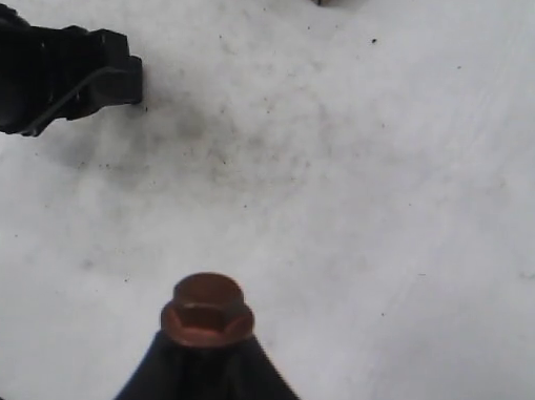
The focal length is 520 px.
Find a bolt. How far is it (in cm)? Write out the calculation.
Location: (208, 315)
Edge pixels: (163, 310), (250, 310)
Span in the image = 250 - 163 = 87 px
True span: about 1.8 cm
Distance from the camera = focal length * true span / span in the image = 520 * 1.8 / 87 = 10.8 cm
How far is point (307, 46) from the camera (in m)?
0.403
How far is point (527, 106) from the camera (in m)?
0.370
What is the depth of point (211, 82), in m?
0.412
